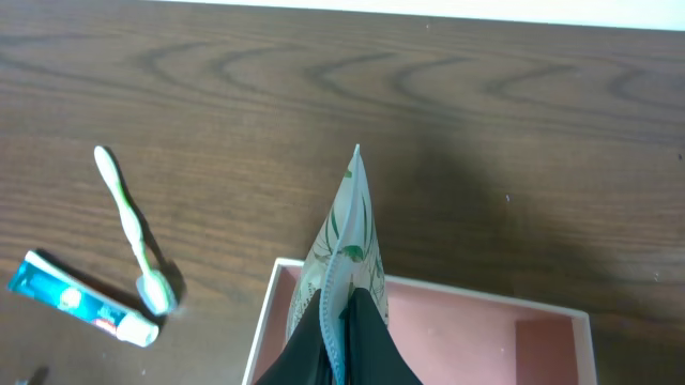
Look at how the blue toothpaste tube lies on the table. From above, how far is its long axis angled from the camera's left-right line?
25°
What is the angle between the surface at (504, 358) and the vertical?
89°
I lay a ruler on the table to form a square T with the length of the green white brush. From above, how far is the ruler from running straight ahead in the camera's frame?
55°
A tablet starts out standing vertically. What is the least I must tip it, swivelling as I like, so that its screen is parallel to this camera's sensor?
68°
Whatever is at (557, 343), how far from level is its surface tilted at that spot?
89°
